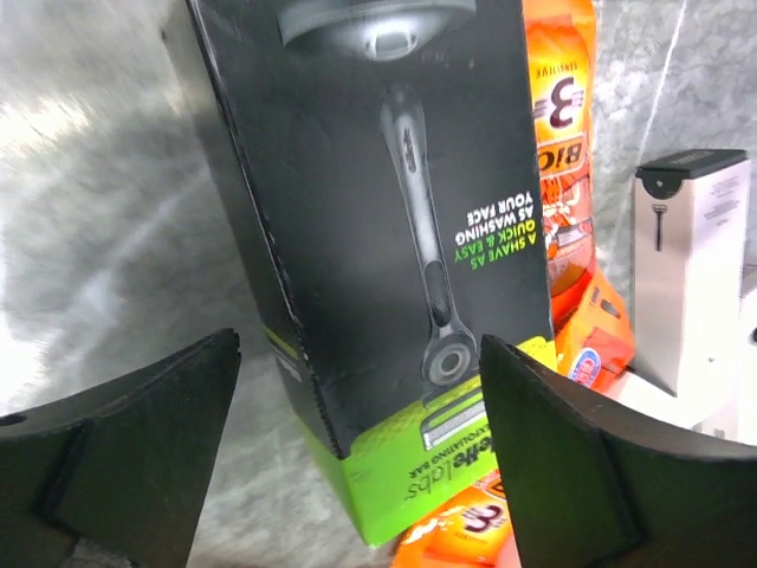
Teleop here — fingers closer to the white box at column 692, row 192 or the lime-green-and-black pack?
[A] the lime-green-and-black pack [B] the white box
[A] the lime-green-and-black pack
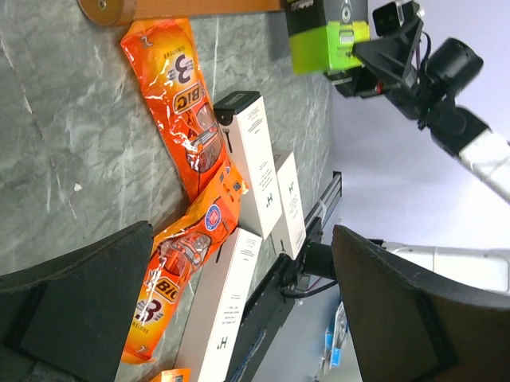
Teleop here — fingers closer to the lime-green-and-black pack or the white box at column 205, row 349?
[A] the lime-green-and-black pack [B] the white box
[B] the white box
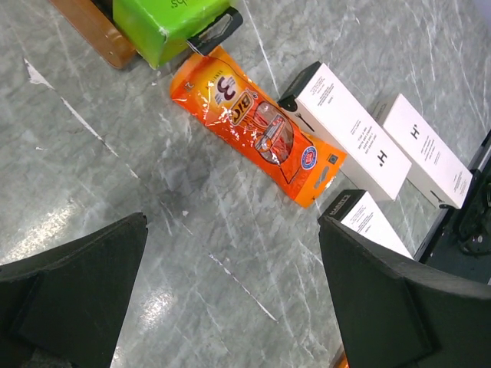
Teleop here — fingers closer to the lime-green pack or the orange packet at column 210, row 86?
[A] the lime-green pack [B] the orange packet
[A] the lime-green pack
